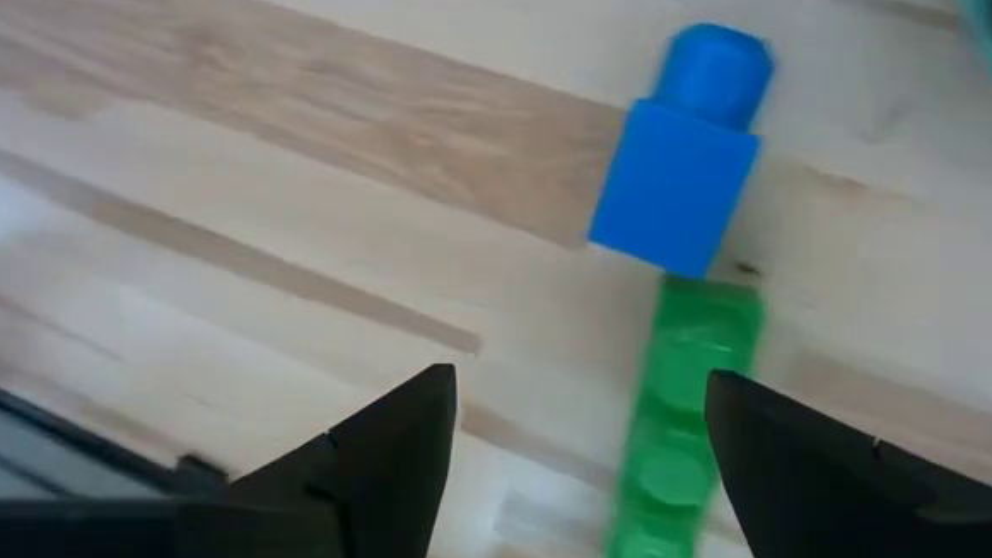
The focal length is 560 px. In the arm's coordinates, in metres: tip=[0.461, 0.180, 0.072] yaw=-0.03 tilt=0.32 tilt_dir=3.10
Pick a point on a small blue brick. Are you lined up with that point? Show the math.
Small blue brick: pixel (676, 169)
Spot straight below the gripper: (638, 271)
Error right in the picture ≈ 0.012 m
Error up in the picture ≈ 0.036 m
Picture right, in the arm's axes = (cos(yaw), sin(yaw)) = (cos(-0.03), sin(-0.03)) = (1.000, -0.030)
Picture up, in the arm's axes = (-sin(yaw), cos(yaw)) = (0.030, 1.000)
Move = error right × picture right + error up × picture up = 0.012 × (1.000, -0.030) + 0.036 × (0.030, 1.000) = (0.013, 0.036) m
Target = tip + move = (0.461, 0.180) + (0.013, 0.036) = (0.474, 0.216) m
Distance to move = √(0.013² + 0.036²) = 0.038 m
Lined up (within 0.02 m)? 0.038 ≥ 0.02, so no
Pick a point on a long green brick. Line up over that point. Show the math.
Long green brick: pixel (676, 446)
Spot straight below the gripper: (638, 271)
Error right in the picture ≈ 0.018 m
Error up in the picture ≈ -0.039 m
Picture right, in the arm's axes = (cos(yaw), sin(yaw)) = (cos(-0.03), sin(-0.03)) = (1.000, -0.030)
Picture up, in the arm's axes = (-sin(yaw), cos(yaw)) = (0.030, 1.000)
Move = error right × picture right + error up × picture up = 0.018 × (1.000, -0.030) + (-0.039) × (0.030, 1.000) = (0.017, -0.040) m
Target = tip + move = (0.461, 0.180) + (0.017, -0.040) = (0.478, 0.140) m
Distance to move = √(0.017² + (-0.040)²) = 0.043 m
Lined up to begin with (within 0.02 m)? 0.043 ≥ 0.02, so no
